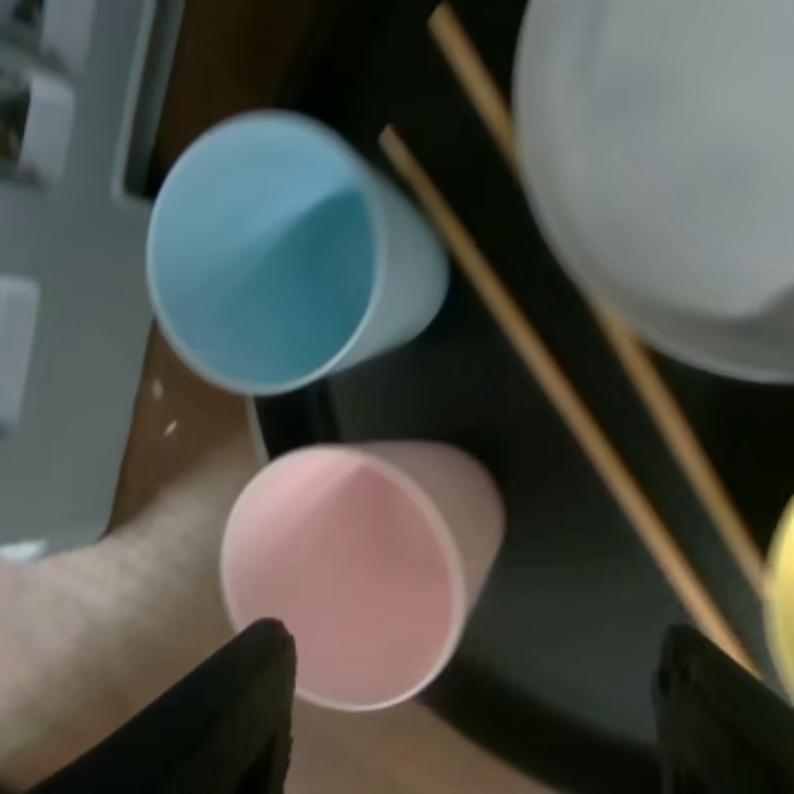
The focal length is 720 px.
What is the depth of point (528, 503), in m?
0.272
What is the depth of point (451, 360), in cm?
27.6
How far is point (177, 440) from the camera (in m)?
0.323
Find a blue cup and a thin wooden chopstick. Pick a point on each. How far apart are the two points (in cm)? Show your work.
Blue cup: at (296, 261), depth ≈ 25.5 cm
Thin wooden chopstick: at (468, 67), depth ≈ 25.8 cm
Difference across the image ≈ 9.4 cm
Depth difference = 25.8 - 25.5 = 0.3 cm
Distance = √(difference across the image² + depth difference²) = √(9.4² + 0.3²) = 9.4 cm
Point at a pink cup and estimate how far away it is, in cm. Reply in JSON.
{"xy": [367, 526], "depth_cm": 24.9}
